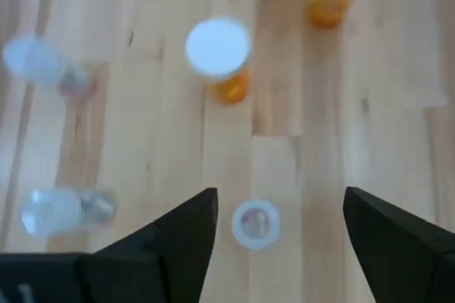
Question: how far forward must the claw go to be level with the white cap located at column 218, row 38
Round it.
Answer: ~0.11 m

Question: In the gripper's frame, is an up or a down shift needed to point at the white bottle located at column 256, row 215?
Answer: down

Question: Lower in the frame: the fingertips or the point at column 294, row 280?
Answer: the point at column 294, row 280

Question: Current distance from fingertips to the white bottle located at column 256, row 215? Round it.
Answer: ~0.13 m

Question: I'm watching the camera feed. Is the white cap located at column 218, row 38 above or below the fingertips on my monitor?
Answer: above

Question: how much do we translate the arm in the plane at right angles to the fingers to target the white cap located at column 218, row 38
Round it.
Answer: 0.04 m to the left / 0.06 m up

